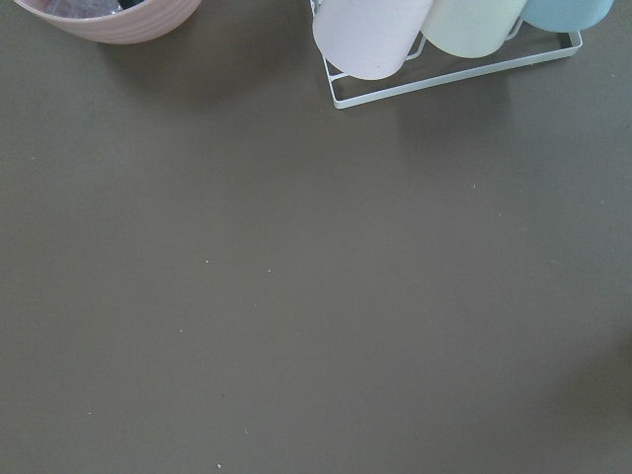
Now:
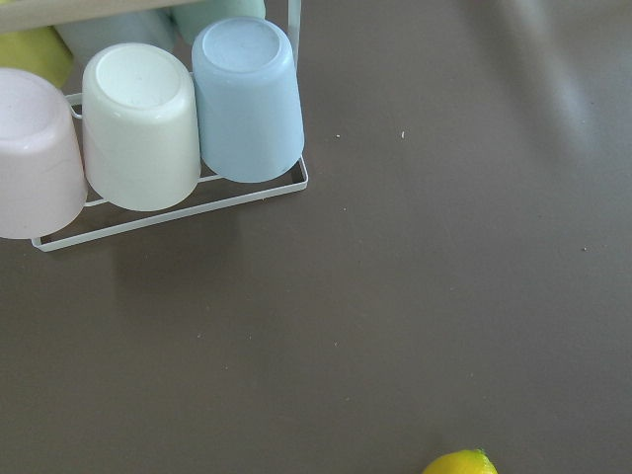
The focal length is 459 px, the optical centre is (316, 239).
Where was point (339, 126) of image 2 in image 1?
out of view
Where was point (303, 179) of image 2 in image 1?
[573, 44]
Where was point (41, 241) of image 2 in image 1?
[336, 100]
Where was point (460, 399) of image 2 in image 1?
out of view
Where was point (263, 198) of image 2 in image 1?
[531, 64]
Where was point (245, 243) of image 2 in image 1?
[514, 106]
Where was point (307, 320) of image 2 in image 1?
[575, 178]
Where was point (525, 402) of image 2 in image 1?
out of view
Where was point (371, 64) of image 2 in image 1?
out of view
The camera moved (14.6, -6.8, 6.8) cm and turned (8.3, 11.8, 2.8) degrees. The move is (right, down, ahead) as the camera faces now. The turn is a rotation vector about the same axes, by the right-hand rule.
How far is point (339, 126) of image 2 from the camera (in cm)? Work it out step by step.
In image 1: out of view, so can't triangulate
Depth by eye ≈ 43.5 cm
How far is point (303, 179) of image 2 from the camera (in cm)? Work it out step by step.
In image 1: (573, 44)
Lens distortion: small
Without the rotation = (573, 44) rotated by (-8.3, -11.8, -2.8) degrees = (445, 122)
Shift in x = 445 − 303 = 142 px
Pixels from centre = 445 − 316 = 129 px
Depth = (focal length × move right − pixels from centre × move ahead) / shift = (459 × 14.6 − 129 × 6.8) / 142 = (6701.4 − 877.2) / 142 = 5824.2 / 142 = 41.0 cm
